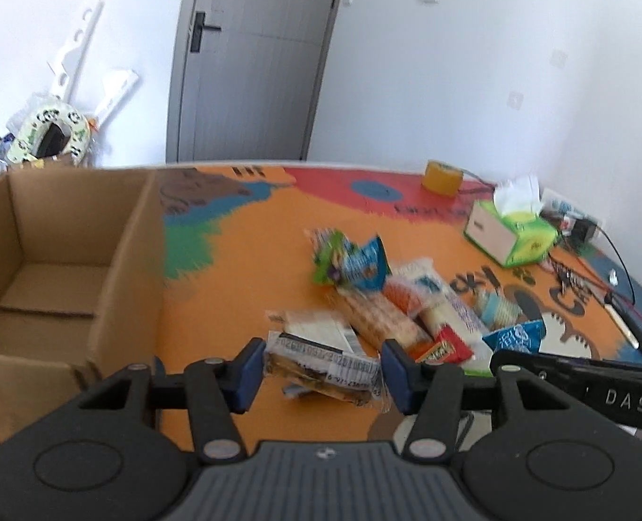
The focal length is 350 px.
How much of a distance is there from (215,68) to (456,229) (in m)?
1.650

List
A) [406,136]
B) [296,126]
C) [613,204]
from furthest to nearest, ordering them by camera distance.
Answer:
[296,126]
[406,136]
[613,204]

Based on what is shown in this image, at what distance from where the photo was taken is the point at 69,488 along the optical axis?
3.9cm

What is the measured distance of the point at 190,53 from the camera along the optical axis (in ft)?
4.925

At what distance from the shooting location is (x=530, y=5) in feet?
2.285

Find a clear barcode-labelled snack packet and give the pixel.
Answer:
(324, 365)

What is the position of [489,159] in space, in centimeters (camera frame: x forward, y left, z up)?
(97.3, -52.5, 31.5)

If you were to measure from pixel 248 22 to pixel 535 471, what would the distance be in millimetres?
2018

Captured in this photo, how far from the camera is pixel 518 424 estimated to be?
6.1 cm

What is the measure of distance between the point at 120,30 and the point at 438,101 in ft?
5.030

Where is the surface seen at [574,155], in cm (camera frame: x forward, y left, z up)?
(71.1, -66.0, 27.8)

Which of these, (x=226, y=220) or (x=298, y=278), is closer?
(x=298, y=278)

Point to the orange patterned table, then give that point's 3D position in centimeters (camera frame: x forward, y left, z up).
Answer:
(253,250), at (36.9, 7.1, 1.1)

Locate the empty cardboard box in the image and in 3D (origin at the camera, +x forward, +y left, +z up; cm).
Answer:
(46,269), at (25.3, 25.6, -0.8)

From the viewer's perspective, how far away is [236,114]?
5.963 feet

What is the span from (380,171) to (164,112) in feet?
4.762

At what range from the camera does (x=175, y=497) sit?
0.145ft

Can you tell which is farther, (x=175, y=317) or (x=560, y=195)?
(x=560, y=195)

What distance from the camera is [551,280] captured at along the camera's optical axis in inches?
17.88

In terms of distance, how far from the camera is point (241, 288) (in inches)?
12.32
